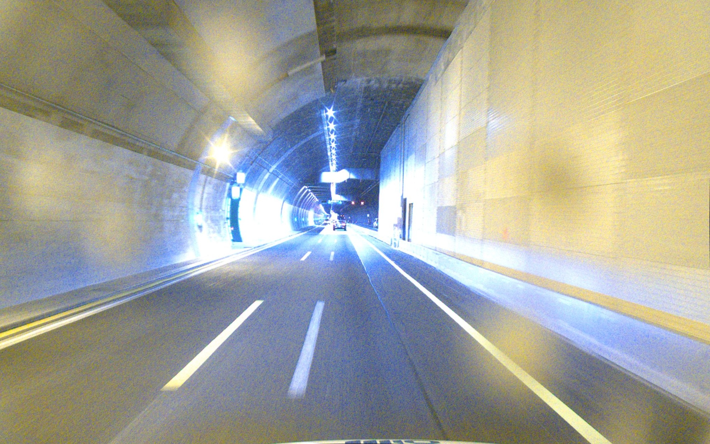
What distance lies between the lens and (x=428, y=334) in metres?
8.12

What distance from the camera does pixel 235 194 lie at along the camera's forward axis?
102 feet

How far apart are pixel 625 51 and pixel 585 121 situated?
4.91ft

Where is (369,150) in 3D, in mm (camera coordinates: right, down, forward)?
(903, -6432, 59161)

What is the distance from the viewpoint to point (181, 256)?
19566 mm

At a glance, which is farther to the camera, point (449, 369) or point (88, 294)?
point (88, 294)

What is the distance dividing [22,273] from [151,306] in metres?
2.15

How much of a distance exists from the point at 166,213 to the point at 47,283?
808 cm

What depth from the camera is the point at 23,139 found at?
10.1 m

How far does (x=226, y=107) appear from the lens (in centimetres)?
1948

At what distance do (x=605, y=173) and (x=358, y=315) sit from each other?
4.36 m

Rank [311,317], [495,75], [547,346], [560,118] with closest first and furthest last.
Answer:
[547,346] → [311,317] → [560,118] → [495,75]

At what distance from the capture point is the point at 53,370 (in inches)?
240

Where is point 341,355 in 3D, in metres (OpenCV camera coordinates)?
(-0.23, 1.49, 6.80)

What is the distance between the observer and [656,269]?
736 centimetres

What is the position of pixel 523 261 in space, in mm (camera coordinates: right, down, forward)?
(3475, 871, 12803)

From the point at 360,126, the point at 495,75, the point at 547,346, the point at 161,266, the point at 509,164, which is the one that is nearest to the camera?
the point at 547,346

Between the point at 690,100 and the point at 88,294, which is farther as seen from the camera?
the point at 88,294

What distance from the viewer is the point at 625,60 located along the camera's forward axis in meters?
8.40

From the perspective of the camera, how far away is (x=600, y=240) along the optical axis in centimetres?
902

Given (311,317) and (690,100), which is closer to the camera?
(690,100)

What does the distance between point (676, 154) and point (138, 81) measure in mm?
10868

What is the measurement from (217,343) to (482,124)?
1181 centimetres
